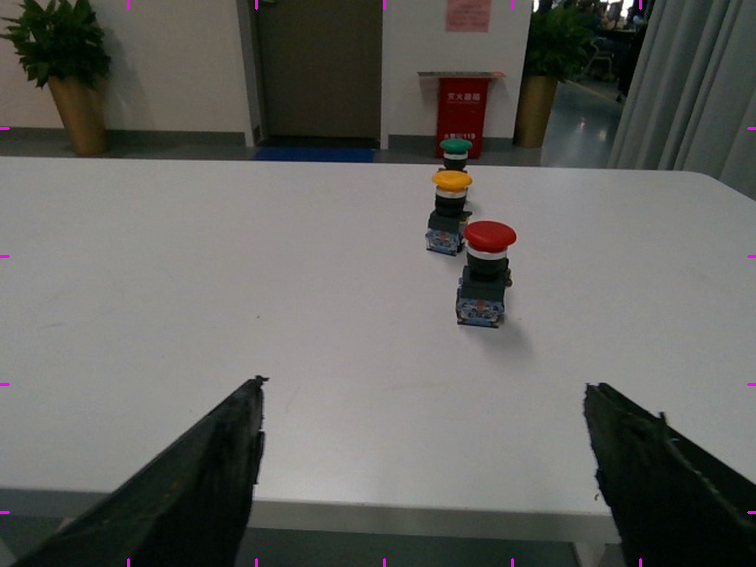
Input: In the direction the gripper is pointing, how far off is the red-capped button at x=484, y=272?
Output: 22.5 centimetres from the fingertips.
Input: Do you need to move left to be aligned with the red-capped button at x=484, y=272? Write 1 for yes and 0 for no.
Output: 0
